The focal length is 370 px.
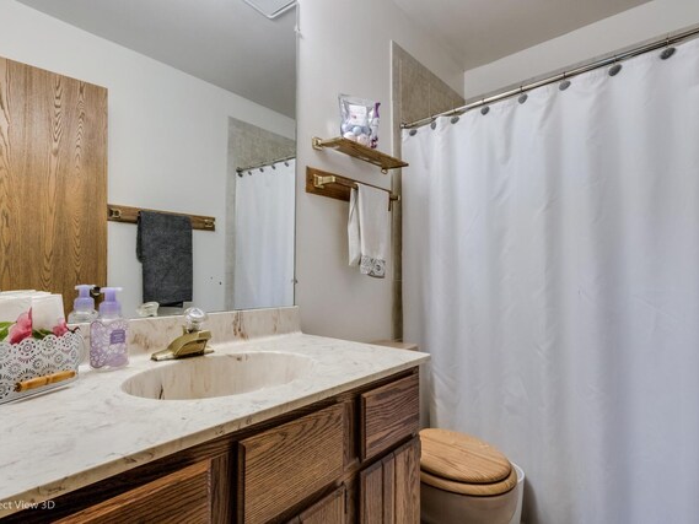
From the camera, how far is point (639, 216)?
1.23 metres

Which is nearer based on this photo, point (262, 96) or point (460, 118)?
point (262, 96)

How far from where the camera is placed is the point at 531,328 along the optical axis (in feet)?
4.76

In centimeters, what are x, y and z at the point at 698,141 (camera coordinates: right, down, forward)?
(107, -37, 114)

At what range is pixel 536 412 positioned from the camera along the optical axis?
144 centimetres

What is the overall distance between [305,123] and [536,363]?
127 centimetres

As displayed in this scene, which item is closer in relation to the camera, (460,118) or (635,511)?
(635,511)

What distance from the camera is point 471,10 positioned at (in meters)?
1.84

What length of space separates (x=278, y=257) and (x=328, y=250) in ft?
0.79

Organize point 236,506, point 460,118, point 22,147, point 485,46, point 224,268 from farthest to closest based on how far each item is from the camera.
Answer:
1. point 485,46
2. point 460,118
3. point 224,268
4. point 22,147
5. point 236,506

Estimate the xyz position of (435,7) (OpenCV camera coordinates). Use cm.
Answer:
(42, -125, 183)

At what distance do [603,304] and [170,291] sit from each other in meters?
1.40

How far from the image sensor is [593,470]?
1307mm

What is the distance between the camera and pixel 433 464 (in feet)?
4.05

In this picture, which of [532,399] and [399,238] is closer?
[532,399]

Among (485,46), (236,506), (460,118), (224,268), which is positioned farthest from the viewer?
(485,46)

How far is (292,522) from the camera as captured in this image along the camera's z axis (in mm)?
627

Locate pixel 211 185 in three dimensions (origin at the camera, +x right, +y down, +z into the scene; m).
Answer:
(-0.41, -0.23, 1.12)

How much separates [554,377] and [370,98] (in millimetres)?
1373

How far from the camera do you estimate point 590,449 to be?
1.31 metres

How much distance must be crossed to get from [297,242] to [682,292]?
1.25 m

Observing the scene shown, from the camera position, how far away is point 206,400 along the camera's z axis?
2.07 feet

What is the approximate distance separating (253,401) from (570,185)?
1.33 metres
